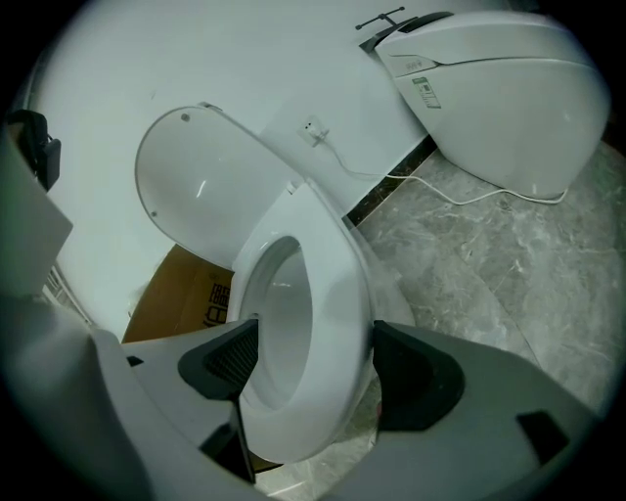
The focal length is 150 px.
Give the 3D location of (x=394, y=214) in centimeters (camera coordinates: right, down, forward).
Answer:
(34.2, -15.0, 57.1)

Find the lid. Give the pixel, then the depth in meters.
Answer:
[195,186], 0.272 meters

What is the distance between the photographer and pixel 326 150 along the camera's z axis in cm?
47.9

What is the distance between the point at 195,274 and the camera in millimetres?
407

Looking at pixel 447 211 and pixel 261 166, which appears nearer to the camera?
pixel 261 166

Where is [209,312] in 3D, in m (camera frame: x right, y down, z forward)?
(-0.310, 0.187, 0.369)

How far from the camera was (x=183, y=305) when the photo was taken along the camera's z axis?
0.326m

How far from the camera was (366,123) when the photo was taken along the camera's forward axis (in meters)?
0.433

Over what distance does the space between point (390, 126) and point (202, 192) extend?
0.683 metres

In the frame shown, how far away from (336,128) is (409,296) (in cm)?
61.4

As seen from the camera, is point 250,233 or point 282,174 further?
point 250,233

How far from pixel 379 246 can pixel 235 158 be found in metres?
0.559

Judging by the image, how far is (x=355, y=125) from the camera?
43.5cm

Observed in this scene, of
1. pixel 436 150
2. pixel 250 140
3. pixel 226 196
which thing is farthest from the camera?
pixel 436 150

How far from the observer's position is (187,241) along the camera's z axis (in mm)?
346

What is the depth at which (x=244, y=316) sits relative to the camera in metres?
0.298

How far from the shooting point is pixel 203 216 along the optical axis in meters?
0.317

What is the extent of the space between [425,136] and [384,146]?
9.31 inches
